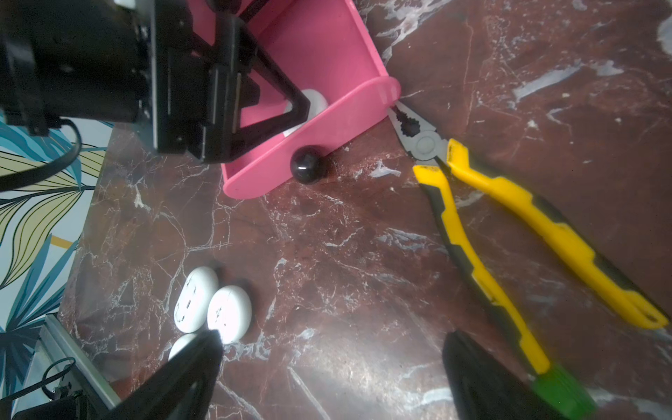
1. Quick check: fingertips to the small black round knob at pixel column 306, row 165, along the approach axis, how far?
Roughly 12.3 cm.
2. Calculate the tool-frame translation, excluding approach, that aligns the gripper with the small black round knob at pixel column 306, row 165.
Go 2.0 cm to the left and 3.0 cm up.
